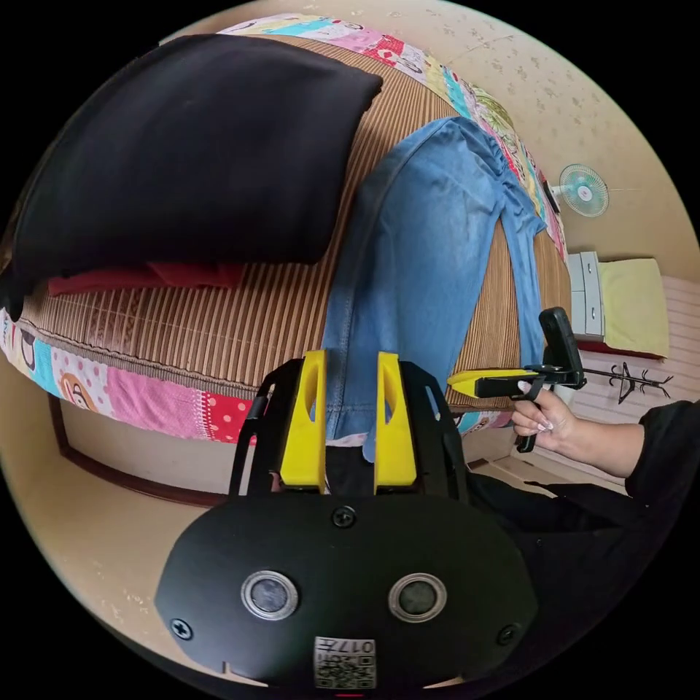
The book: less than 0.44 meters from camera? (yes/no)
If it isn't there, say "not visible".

not visible

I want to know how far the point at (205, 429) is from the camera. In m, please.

0.225 meters

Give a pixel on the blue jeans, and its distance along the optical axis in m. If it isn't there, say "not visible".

(423, 255), 0.283 meters

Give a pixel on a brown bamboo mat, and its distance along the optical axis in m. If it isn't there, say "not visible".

(218, 321), 0.214 meters

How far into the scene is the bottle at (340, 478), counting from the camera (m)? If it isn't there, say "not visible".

not visible

